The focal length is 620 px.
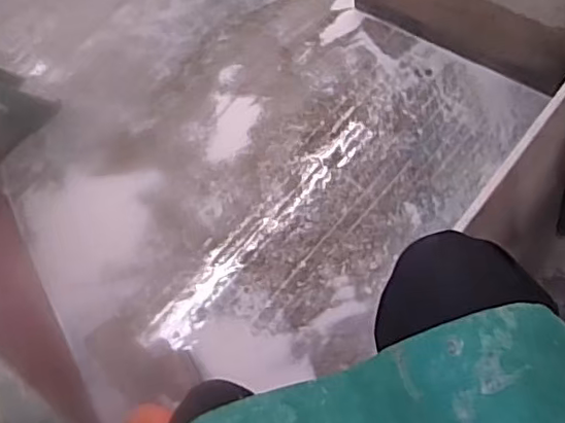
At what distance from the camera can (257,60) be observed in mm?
1438

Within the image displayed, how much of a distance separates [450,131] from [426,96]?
0.318 ft

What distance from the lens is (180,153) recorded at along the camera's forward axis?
4.527ft

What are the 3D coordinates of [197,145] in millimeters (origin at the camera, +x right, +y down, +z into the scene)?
(-184, -148, 1382)

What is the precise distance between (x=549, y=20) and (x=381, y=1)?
0.398 m

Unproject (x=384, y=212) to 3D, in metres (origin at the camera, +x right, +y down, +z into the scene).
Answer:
(0.216, 0.000, 1.301)

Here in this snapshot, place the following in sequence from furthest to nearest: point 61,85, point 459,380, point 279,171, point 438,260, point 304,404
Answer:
point 61,85 → point 279,171 → point 304,404 → point 438,260 → point 459,380

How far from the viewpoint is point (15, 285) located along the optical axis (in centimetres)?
115.3

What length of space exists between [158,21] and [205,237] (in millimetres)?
564

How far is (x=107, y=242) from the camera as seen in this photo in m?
1.331

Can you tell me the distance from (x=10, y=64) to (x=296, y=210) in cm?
77.7

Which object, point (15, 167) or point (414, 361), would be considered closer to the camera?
point (414, 361)

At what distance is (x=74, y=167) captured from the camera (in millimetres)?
1383

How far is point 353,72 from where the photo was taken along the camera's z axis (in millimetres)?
1406

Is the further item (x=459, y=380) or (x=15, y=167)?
(x=15, y=167)

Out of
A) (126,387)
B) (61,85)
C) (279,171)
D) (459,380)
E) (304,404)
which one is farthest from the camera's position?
(61,85)

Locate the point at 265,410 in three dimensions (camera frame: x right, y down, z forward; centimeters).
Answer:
(-1.5, 18.7, 60.0)

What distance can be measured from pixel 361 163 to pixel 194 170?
1.191 feet

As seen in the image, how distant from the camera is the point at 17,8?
5.130 feet

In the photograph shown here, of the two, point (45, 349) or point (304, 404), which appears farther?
point (45, 349)

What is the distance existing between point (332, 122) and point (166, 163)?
1.227ft

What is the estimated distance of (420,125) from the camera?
4.420 feet

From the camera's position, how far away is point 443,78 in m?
1.367
